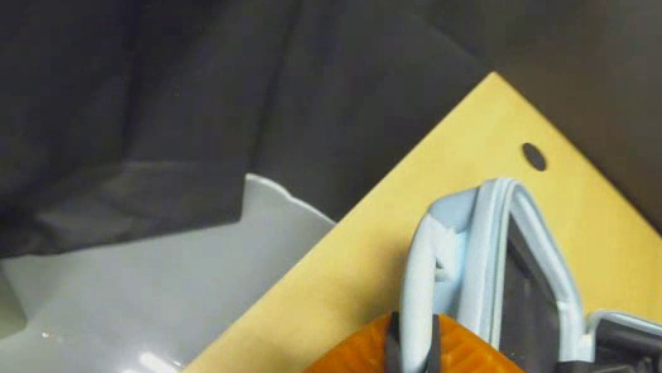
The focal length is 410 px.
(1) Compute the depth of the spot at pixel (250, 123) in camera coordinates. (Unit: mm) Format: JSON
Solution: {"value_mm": 871}
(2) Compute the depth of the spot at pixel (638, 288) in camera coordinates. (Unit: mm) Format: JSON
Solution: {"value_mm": 484}
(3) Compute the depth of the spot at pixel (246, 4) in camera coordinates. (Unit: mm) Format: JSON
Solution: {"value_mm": 593}
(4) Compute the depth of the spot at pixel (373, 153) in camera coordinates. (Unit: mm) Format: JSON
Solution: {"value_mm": 938}
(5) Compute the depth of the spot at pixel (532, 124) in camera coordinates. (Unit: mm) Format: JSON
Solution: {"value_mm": 619}
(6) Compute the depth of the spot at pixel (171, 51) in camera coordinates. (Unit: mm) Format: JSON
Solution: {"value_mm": 583}
